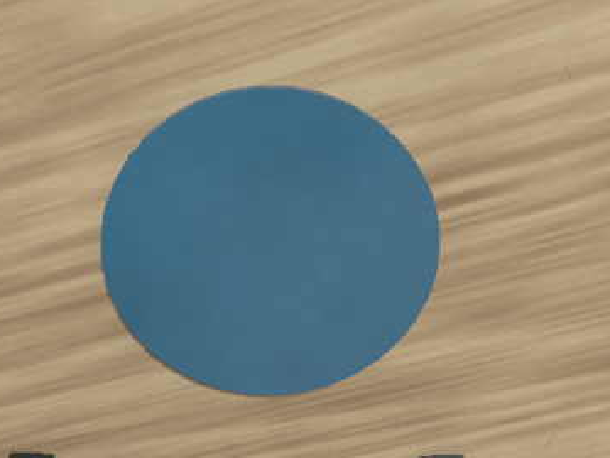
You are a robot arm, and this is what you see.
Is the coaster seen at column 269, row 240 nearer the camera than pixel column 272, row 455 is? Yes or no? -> Yes.
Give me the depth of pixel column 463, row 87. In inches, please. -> About 7.7 inches.
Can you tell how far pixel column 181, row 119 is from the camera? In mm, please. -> About 189 millimeters.
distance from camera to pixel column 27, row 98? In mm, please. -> About 187 millimeters.
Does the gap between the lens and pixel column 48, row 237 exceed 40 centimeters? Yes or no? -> No.
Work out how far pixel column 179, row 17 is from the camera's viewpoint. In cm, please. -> About 18.2 centimeters.
